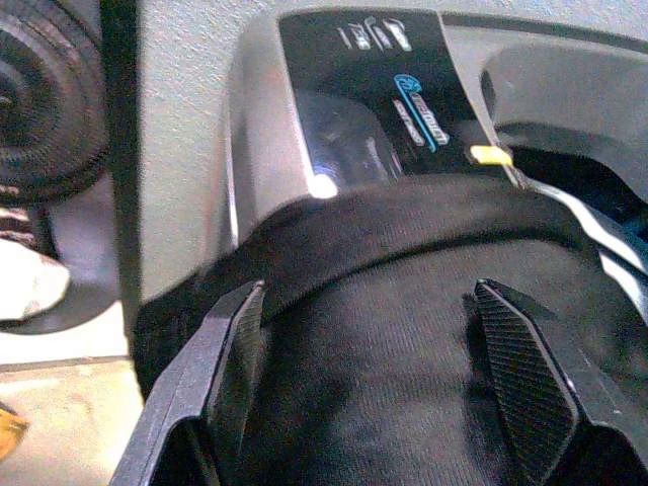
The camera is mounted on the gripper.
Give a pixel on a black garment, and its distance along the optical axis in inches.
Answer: [405, 335], 4.2 inches
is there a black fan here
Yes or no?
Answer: yes
